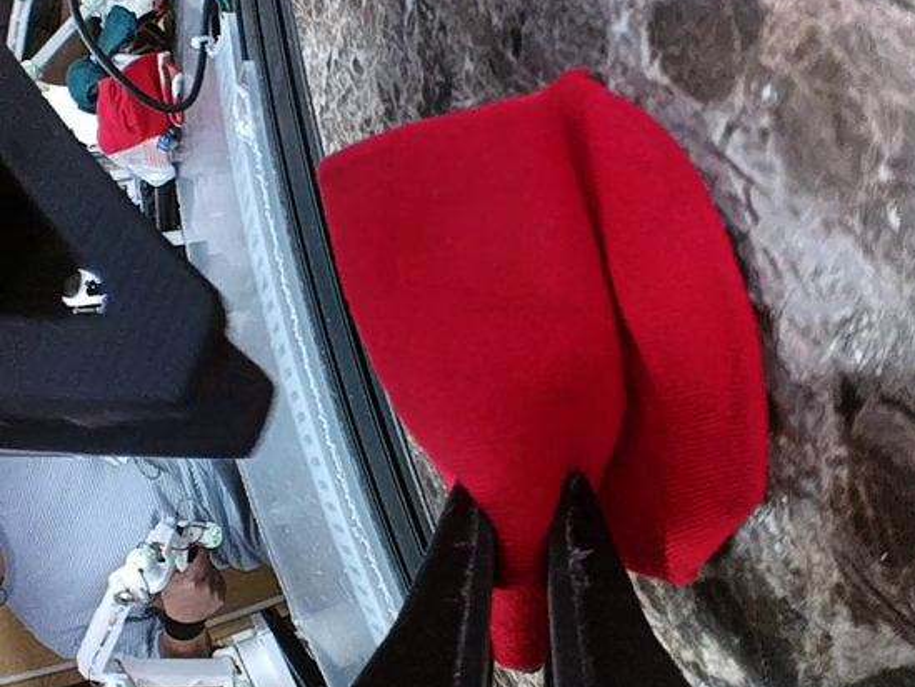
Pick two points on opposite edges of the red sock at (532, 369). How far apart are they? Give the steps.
True span ≈ 4.8 cm
Endpoints: (405, 423), (740, 282)
Span in the image = √((740 - 405)² + (423 - 282)²) = 363 px
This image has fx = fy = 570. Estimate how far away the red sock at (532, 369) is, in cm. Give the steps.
Distance from the camera = focal length · true span / span in the image = 570 · 4.8 / 363 = 7.5 cm
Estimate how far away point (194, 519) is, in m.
0.81
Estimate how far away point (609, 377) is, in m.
0.07
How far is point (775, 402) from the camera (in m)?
0.07
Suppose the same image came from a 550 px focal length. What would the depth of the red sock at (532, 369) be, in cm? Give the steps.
Distance from the camera = focal length · true span / span in the image = 550 · 4.8 / 363 = 7.3 cm
